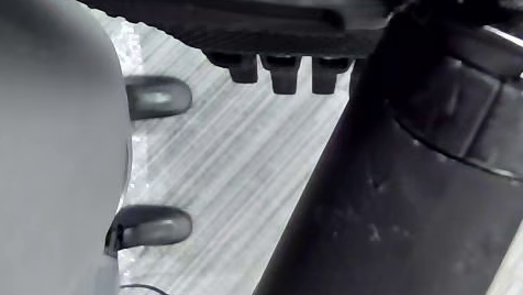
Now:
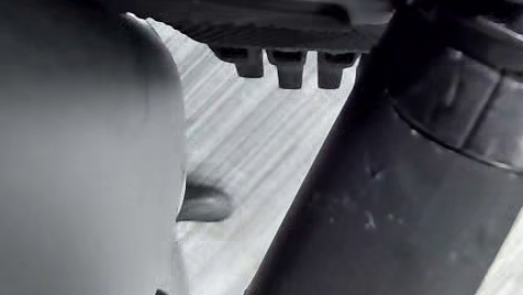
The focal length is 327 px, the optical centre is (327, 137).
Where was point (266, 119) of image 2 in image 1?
[285, 146]
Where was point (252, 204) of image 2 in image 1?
[273, 230]
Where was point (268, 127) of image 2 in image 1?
[287, 154]
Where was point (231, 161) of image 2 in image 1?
[253, 188]
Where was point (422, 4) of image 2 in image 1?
on the gripper
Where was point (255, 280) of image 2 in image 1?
on the gripper
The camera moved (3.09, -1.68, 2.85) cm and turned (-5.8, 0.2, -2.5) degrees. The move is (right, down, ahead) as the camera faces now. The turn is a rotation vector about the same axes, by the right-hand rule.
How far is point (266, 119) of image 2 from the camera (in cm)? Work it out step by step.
Match in image 1: (285, 146)
Lens distortion: small
Corrected for the turn = (285, 146) rotated by (5.8, -0.2, 2.5) degrees = (284, 111)
Shift in x = 284 − 266 = 18 px
Pixels from centre = 284 − 327 = -43 px
Depth = (focal length × move right − pixels from centre × move ahead) / shift = (327 × 3.09 − (-43) × 2.85) / 18 = (1010.43 − (-122.55)) / 18 = 1132.98 / 18 = 62.9 cm
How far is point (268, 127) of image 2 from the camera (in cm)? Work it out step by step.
Match in image 1: (287, 154)
Lens distortion: small
Corrected for the turn = (287, 154) rotated by (5.8, -0.2, 2.5) degrees = (286, 119)
Shift in x = 286 − 268 = 18 px
Pixels from centre = 286 − 327 = -41 px
Depth = (focal length × move right − pixels from centre × move ahead) / shift = (327 × 3.09 − (-41) × 2.85) / 18 = (1010.43 − (-116.85)) / 18 = 1127.28 / 18 = 62.6 cm
